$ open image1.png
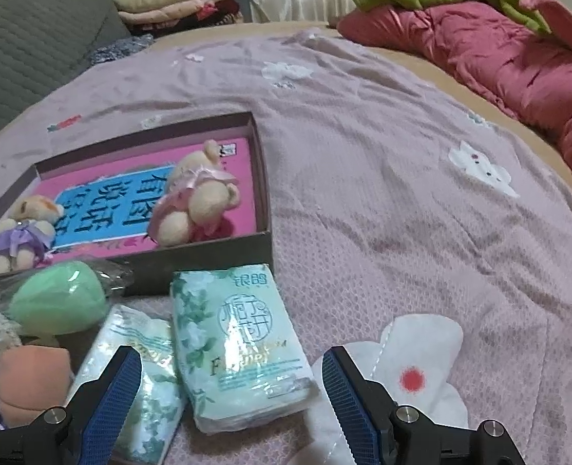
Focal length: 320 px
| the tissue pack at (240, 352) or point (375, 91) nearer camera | The tissue pack at (240, 352). |
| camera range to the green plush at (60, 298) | 0.13 m. |
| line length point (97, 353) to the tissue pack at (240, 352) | 0.07 m. |
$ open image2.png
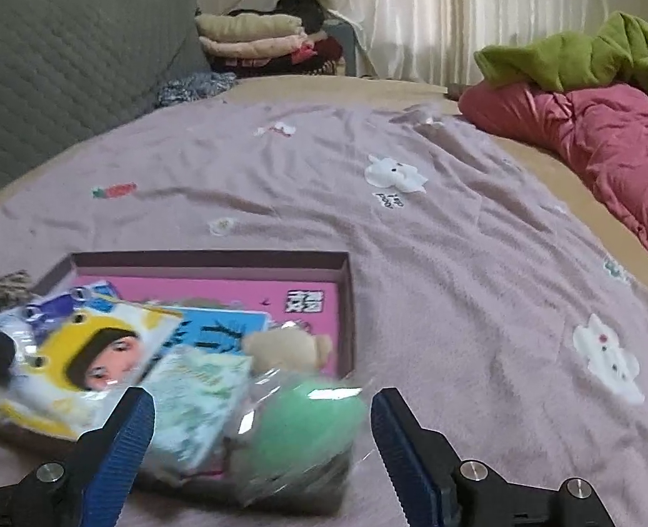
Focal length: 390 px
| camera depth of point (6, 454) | 0.17 m. |
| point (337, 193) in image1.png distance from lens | 0.26 m. |
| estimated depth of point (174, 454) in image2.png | 0.14 m. |
